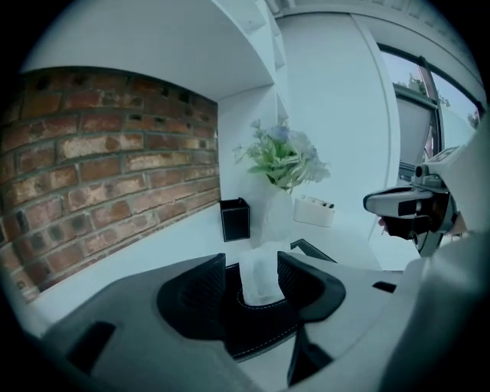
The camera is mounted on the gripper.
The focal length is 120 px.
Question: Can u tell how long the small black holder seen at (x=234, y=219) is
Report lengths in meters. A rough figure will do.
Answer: Probably 0.14m.

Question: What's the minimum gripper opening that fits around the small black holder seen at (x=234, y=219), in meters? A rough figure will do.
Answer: I'd say 0.09m.

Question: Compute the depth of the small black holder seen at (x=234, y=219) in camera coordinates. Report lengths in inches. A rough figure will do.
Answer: The depth is 14in.

